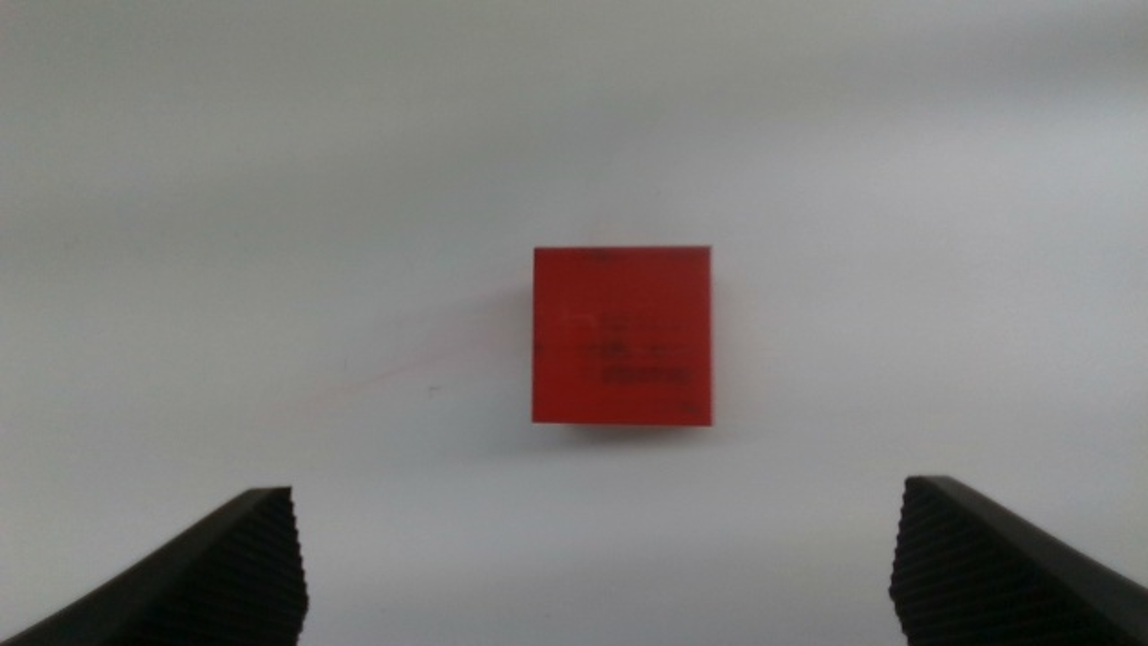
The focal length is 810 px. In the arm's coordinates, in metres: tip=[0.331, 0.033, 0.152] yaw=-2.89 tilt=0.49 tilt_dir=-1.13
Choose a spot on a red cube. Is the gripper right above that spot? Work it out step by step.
Red cube: pixel (623, 336)
Going straight down, the gripper lands at: (639, 483)
Offset right in the image ~ -0.003 m
Offset up in the image ~ 0.044 m
Image right, in the arm's axes = (cos(yaw), sin(yaw)) = (cos(-2.89), sin(-2.89)) = (-0.969, -0.249)
Image up, in the arm's axes = (-sin(yaw), cos(yaw)) = (0.249, -0.969)
Move = offset right * image right + offset up * image up = -0.003 * (-0.969, -0.249) + 0.044 * (0.249, -0.969) = (0.014, -0.042) m
New position = tip + move = (0.331, 0.033) + (0.014, -0.042) = (0.345, -0.009) m
Distance to move = sqrt(0.014**2 + (-0.042)**2) = 0.044 m
Lined up (within 0.02 m)? 0.044 >= 0.02, so no
